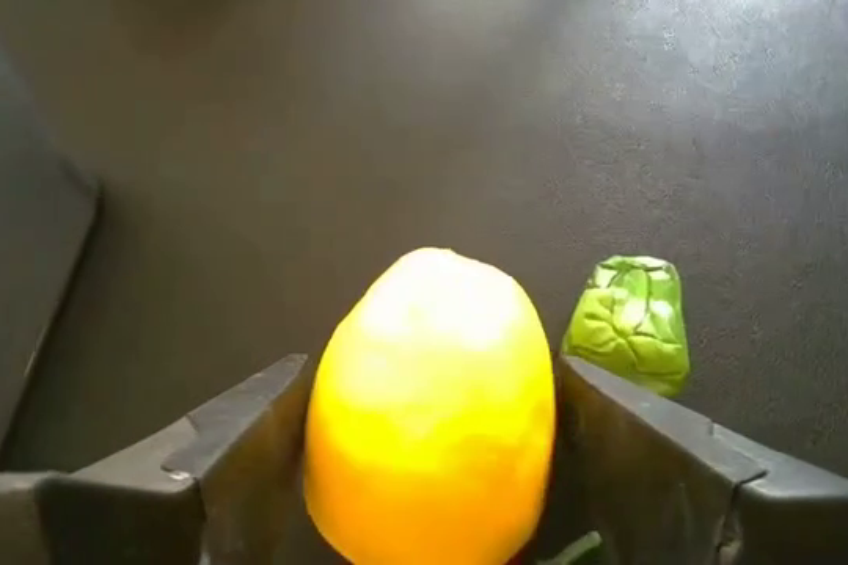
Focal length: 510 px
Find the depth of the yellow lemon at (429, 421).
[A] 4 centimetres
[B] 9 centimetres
[B] 9 centimetres
